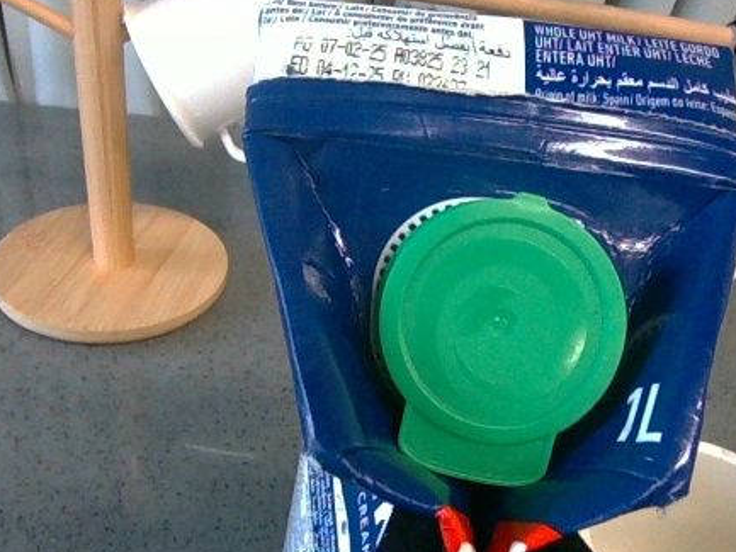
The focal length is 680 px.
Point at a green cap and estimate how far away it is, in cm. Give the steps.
Pixel: (500, 330)
Opposite edges: (474, 199), (536, 481)
Apparent size = √((536 − 474)² + (481 − 199)²) = 289 px
Physical size ≈ 3.3 cm
Depth = focal length × physical size / apparent size = 680 × 3.3 / 289 = 7.8 cm
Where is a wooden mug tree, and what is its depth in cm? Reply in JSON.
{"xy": [102, 219], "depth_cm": 36.2}
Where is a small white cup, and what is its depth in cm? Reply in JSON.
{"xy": [192, 41], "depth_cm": 30.0}
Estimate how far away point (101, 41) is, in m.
0.304
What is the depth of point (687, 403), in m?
0.076
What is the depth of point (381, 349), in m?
0.079
